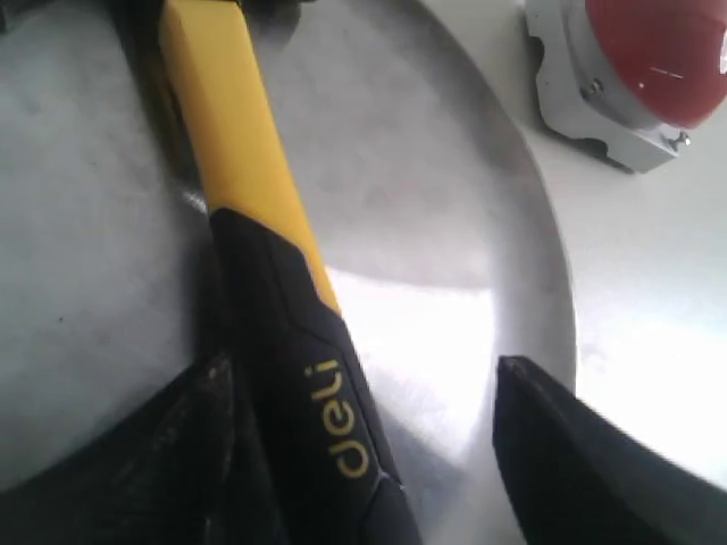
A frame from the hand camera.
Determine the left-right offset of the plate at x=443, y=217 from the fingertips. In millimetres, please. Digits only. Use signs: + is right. +29
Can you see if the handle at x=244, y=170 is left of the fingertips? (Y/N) Y.
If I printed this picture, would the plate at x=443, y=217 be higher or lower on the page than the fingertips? Higher.
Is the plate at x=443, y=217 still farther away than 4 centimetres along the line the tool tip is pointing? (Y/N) Y.
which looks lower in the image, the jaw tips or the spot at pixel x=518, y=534 The spot at pixel x=518, y=534.
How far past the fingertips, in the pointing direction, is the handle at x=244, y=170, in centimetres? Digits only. 4.1
